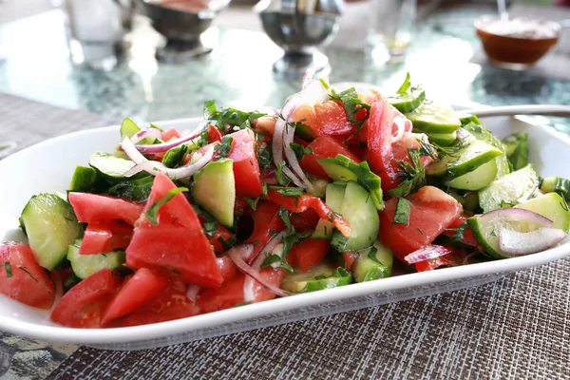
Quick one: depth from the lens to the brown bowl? 80.7 centimetres
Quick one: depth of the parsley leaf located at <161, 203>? 40.3 centimetres
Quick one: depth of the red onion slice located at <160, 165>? 44.8 centimetres
